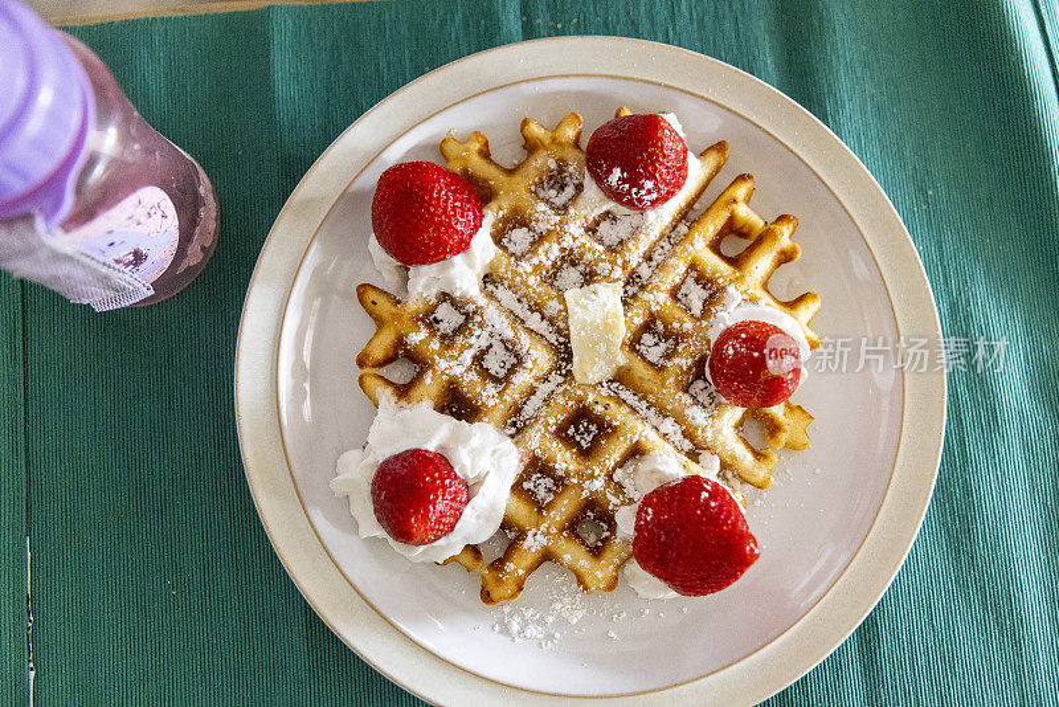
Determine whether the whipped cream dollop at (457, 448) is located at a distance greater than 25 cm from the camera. Yes.
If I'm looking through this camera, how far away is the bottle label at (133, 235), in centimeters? Approximately 37.9 cm.
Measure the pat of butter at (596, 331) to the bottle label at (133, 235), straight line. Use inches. Approximately 6.5 in.
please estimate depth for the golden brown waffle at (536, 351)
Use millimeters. Approximately 396 mm.
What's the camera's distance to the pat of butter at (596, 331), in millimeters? Approximately 390 mm.
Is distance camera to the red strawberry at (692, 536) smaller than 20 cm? No.
